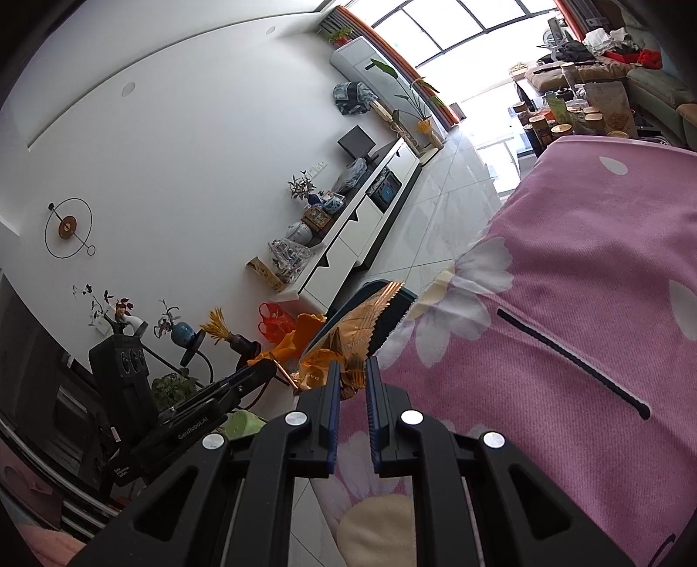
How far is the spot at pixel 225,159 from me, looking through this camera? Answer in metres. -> Around 1.616m
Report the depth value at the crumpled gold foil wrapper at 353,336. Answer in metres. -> Around 0.139m
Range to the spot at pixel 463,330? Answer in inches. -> Around 6.7in
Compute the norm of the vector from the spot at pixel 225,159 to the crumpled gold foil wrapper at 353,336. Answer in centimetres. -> Around 204.5cm
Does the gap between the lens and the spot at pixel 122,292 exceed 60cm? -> Yep
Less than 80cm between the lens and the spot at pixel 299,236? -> Nope
